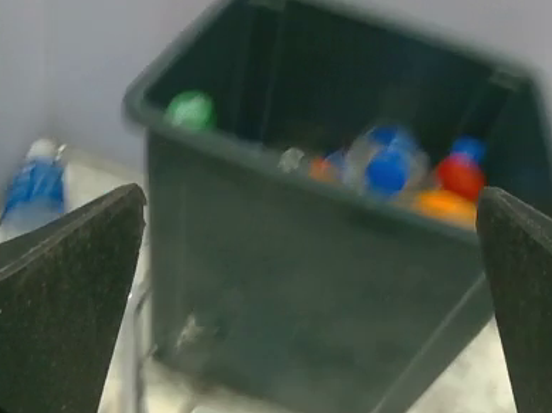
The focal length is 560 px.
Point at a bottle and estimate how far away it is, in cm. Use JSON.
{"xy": [36, 196], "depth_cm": 62.3}
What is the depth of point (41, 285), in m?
0.097
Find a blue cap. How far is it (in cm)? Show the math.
Pixel: (389, 168)
Endpoints: (368, 165), (407, 178)
Apparent size = sqrt((407 - 368)**2 + (178 - 165)**2) = 41 px
Actual size ~ 3.3 cm
Distance = focal length * actual size / apparent size = 560 * 3.3 / 41 = 45.1 cm
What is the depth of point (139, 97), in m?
0.347
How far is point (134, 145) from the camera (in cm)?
76.1
